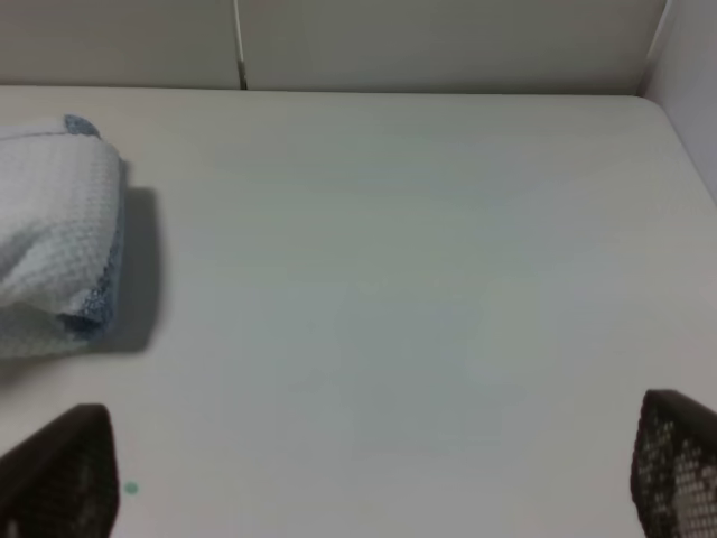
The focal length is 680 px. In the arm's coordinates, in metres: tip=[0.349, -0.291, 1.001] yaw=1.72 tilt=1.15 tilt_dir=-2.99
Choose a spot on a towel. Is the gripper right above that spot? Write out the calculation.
Towel: pixel (52, 229)
Spot straight below the gripper: below the picture
Gap right in the picture ~ -0.183 m
Gap up in the picture ~ 0.253 m
Picture right, in the arm's axes = (cos(yaw), sin(yaw)) = (cos(1.72), sin(1.72)) = (-0.149, 0.989)
Picture up, in the arm's axes = (-sin(yaw), cos(yaw)) = (-0.989, -0.149)
Move = gap right * picture right + gap up * picture up = -0.183 * (-0.149, 0.989) + 0.253 * (-0.989, -0.149) = (-0.223, -0.219) m
Goal = tip + move = (0.349, -0.291) + (-0.223, -0.219) = (0.126, -0.510) m
Distance to move = sqrt((-0.223)**2 + (-0.219)**2) = 0.313 m
Lined up (within 0.02 m)? 0.313 >= 0.02, so no
